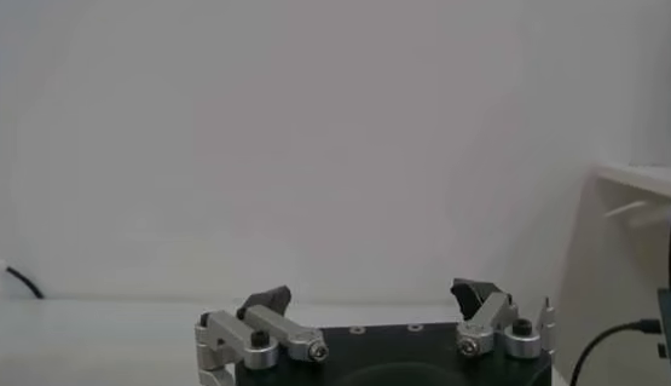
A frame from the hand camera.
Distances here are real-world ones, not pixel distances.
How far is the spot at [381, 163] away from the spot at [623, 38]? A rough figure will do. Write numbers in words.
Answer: fifteen inches
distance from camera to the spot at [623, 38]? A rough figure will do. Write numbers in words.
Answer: twenty-one inches
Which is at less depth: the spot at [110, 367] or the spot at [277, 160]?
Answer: the spot at [110, 367]
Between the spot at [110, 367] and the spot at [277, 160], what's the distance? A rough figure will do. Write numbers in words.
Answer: thirteen inches
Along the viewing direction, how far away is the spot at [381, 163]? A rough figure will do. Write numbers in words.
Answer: twenty-three inches
